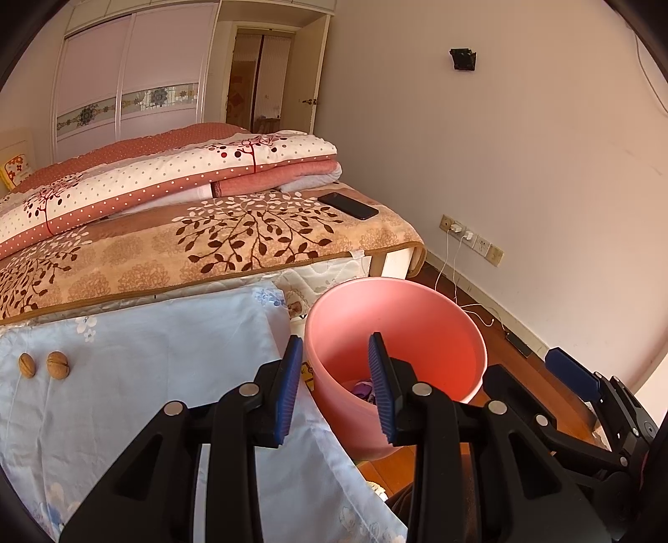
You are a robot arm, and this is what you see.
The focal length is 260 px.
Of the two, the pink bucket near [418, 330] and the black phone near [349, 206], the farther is the black phone.
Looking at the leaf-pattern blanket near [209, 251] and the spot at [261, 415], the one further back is the leaf-pattern blanket near [209, 251].
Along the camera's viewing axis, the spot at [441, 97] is 1.132 metres out.
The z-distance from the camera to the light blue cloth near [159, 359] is 0.239 metres.
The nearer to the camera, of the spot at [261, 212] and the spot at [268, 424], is the spot at [268, 424].
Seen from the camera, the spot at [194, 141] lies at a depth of 1.080 metres.
